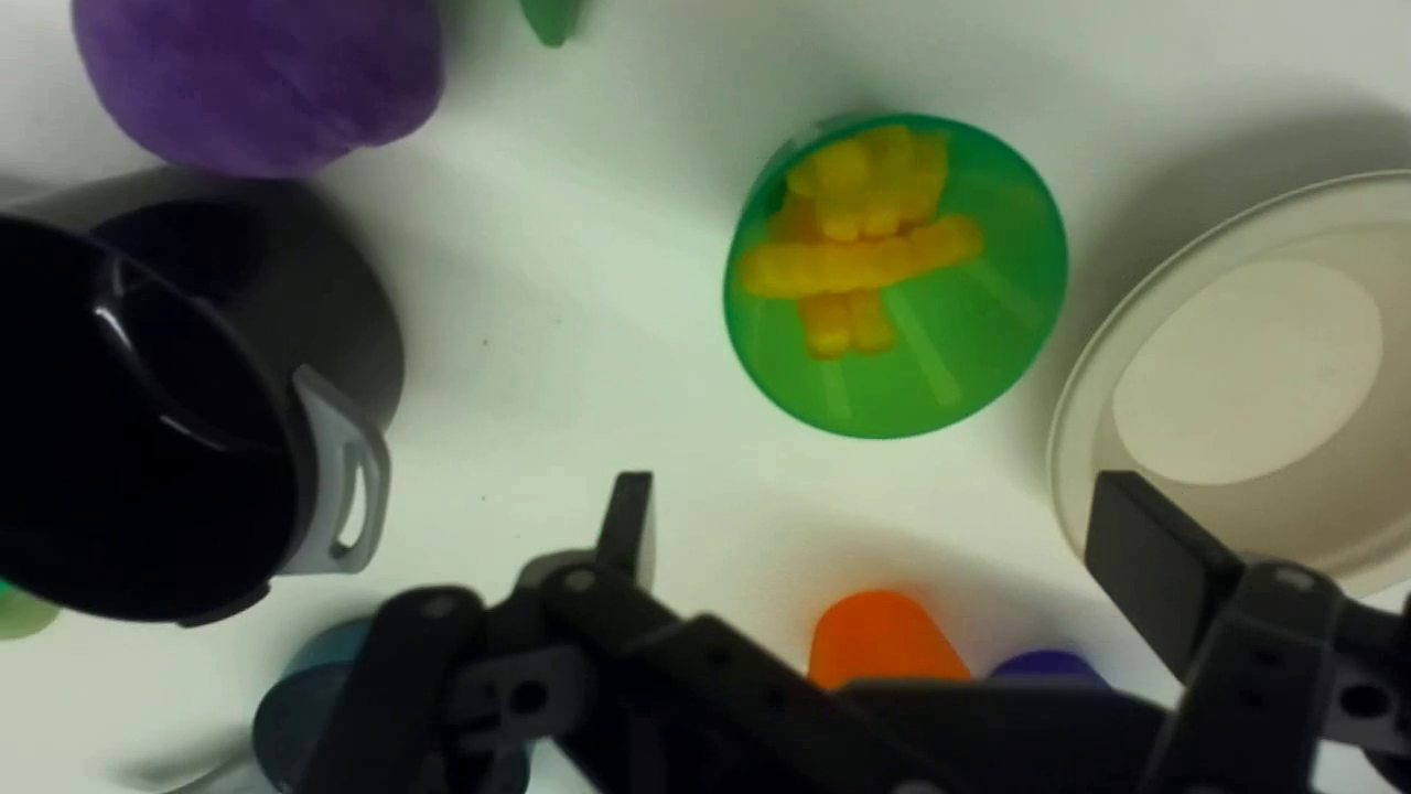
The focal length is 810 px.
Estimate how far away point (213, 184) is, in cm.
23.1
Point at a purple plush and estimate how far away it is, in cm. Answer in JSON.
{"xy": [251, 86], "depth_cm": 18.2}
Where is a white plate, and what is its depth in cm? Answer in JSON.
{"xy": [1315, 511], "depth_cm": 29.3}
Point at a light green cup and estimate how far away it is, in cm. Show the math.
Position in the image: (972, 312)
Opposite edges: (731, 250), (1061, 304)
Size in pixels = √((1061 − 731)² + (304 − 250)²) = 334 px
Real size ≈ 7.9 cm
Depth = focal length × real size / size in pixels = 810 × 7.9 / 334 = 19.2 cm
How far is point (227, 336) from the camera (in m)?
0.18
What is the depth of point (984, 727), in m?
0.09
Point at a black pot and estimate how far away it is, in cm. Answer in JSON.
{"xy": [237, 299], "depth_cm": 19.1}
